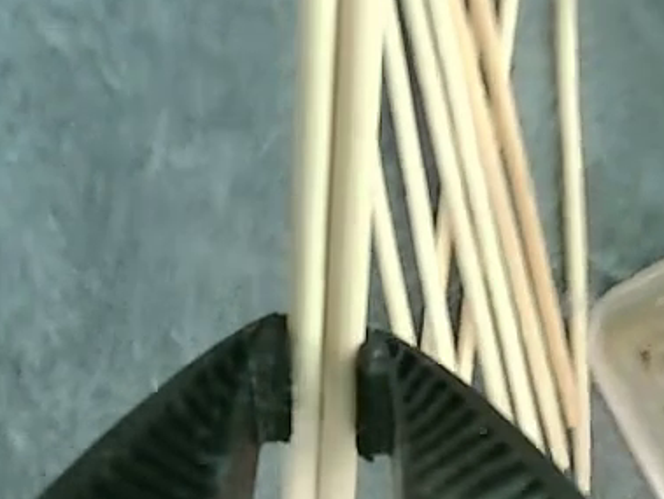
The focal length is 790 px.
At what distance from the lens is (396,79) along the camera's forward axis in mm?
230

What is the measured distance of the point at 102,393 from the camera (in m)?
0.224

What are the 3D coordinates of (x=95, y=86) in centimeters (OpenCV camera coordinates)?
(-6.8, -4.7, 22.9)

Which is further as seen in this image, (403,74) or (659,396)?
(403,74)

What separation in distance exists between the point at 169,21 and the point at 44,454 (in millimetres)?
125

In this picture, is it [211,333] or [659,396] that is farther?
[211,333]

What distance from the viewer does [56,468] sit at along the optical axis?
0.222 meters

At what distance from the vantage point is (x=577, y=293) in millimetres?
235

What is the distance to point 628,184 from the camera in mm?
240

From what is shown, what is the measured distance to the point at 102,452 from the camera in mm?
98

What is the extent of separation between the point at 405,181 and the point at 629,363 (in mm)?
81

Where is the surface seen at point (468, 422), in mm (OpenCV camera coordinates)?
(18, 23, 105)

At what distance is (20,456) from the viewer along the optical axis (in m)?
0.221

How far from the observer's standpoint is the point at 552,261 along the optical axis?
23.8cm

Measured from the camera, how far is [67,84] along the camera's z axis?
22.8 cm

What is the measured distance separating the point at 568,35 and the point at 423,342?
0.342 ft

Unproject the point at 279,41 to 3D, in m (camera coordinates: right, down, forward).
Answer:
(-0.016, -0.062, 0.234)

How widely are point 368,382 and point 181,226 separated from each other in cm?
12.3

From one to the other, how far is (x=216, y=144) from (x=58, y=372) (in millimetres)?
76
